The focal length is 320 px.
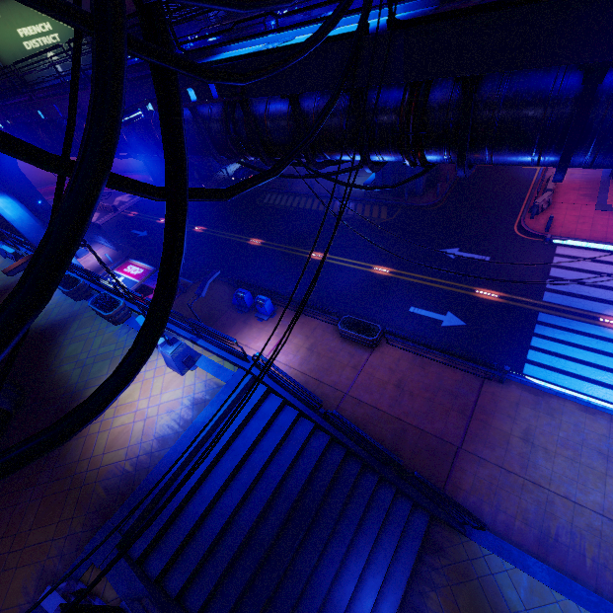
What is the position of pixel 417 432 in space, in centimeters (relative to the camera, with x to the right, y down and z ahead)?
(453, 519, 1300)

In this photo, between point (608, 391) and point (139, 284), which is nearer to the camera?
point (608, 391)

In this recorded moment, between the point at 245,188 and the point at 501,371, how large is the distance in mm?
14586

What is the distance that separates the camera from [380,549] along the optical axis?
10146 mm

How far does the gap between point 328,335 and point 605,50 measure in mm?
14671

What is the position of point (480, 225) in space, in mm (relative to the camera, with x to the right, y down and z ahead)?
(11837, -5515, 21712)

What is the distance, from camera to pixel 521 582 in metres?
9.35

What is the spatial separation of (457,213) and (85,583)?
87.0ft

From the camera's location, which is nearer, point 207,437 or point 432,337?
point 207,437

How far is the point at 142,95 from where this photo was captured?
9.05 metres

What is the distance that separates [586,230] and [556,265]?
3.60 m

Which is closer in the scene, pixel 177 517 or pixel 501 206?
pixel 177 517

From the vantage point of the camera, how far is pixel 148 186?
110 inches

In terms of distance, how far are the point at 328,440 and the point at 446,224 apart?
713 inches

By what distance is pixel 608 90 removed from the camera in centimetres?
441

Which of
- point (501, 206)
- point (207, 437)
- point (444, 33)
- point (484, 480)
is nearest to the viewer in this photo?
point (444, 33)

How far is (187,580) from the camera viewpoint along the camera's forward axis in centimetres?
855

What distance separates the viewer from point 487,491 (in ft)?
36.6

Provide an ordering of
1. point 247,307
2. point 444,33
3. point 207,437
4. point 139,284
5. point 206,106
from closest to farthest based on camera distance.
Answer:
point 444,33 < point 206,106 < point 207,437 < point 247,307 < point 139,284

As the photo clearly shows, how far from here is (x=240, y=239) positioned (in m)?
27.4

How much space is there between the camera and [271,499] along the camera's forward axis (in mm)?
10082

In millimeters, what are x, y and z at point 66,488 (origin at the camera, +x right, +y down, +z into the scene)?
(-7611, 5761, 9900)

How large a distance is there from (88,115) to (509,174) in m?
30.7
